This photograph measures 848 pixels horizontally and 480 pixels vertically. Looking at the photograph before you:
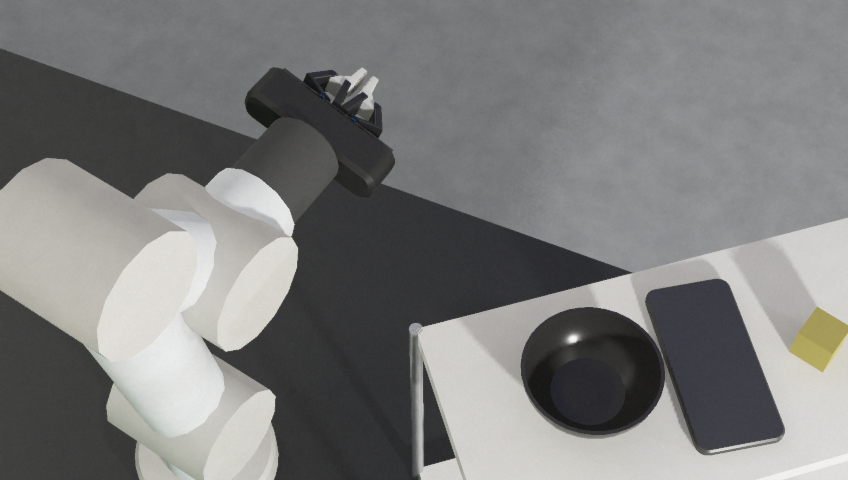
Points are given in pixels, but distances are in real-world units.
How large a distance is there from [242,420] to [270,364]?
0.197 m

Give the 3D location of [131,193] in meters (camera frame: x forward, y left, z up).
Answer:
(1.481, 0.330, 0.052)

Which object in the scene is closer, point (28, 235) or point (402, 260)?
point (28, 235)

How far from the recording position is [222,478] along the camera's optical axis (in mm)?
1191

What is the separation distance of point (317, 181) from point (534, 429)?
27.8cm

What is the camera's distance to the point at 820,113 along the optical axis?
273.4cm

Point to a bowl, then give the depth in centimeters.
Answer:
[592,372], 102.4 centimeters

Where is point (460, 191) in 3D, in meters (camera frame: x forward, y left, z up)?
(2.626, -0.073, 0.097)

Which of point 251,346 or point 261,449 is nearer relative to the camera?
point 261,449

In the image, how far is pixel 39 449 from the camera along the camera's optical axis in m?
1.308

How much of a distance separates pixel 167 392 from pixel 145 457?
0.229m

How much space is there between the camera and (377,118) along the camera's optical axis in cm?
115.6

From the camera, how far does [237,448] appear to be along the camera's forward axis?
1.188 meters

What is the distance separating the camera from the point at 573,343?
3.374ft

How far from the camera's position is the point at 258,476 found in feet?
4.113

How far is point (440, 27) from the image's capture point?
2.870 m

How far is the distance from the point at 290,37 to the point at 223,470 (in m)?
1.796
